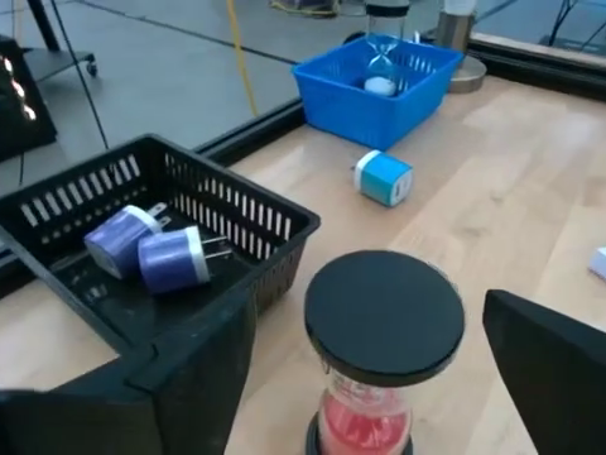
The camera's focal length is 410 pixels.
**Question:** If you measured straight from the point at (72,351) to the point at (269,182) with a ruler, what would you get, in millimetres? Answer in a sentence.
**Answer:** I'd say 180 millimeters.

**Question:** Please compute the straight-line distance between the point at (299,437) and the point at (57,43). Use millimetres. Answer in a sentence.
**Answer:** The distance is about 3329 millimeters.

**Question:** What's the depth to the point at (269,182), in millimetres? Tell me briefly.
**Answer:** Maybe 336 millimeters.

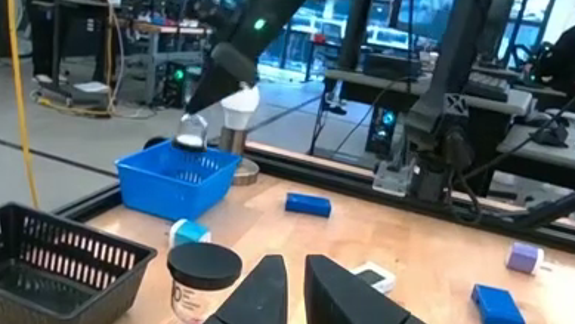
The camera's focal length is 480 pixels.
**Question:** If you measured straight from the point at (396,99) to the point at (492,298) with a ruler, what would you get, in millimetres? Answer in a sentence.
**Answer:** I'd say 691 millimeters.

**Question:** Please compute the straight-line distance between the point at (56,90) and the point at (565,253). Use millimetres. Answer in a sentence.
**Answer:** The distance is about 3960 millimeters.

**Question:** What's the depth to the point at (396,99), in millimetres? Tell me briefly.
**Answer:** Maybe 1116 millimeters.

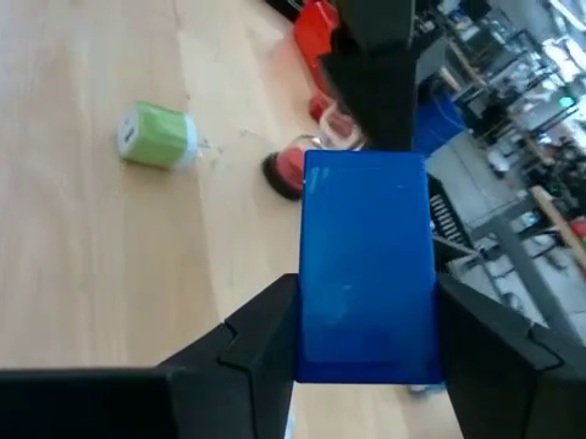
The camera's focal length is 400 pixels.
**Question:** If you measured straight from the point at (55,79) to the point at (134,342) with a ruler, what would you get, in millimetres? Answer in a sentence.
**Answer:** I'd say 155 millimeters.

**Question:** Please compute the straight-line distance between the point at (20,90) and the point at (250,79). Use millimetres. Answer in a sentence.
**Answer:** The distance is about 219 millimeters.

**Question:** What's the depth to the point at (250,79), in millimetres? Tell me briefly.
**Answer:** Maybe 394 millimeters.

